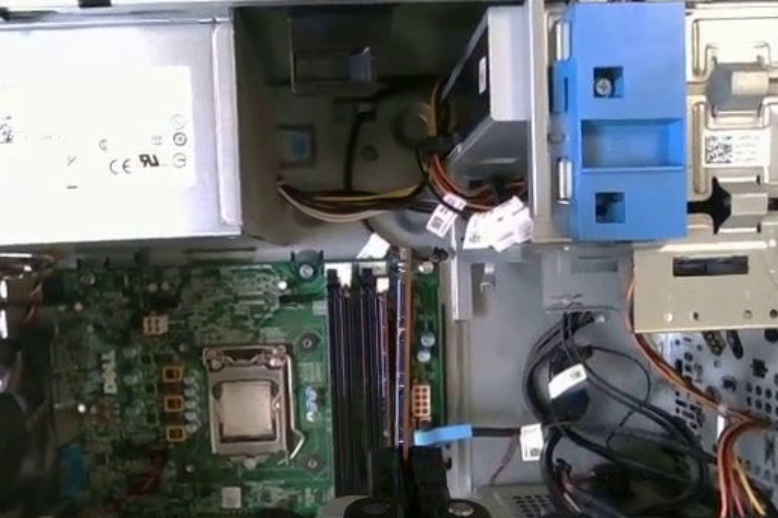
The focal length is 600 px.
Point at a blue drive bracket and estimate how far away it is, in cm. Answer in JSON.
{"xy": [621, 67], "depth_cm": 20.5}
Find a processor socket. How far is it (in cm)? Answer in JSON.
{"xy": [248, 376], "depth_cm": 36.0}
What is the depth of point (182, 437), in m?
0.360
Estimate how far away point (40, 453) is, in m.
0.303
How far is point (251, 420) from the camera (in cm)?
36.1
